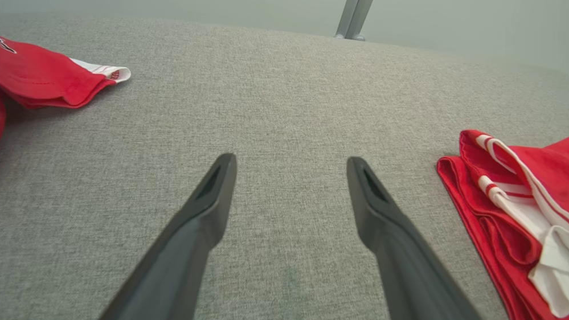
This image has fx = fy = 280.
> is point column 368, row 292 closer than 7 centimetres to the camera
nope
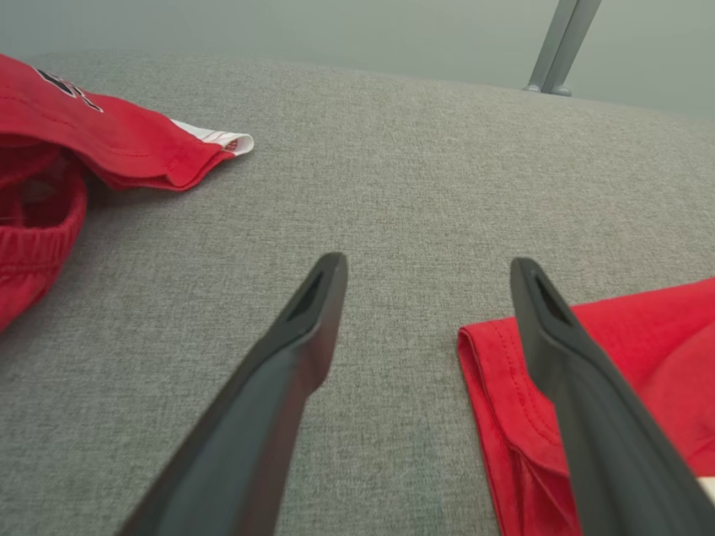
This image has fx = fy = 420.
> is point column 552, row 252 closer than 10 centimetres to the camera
nope
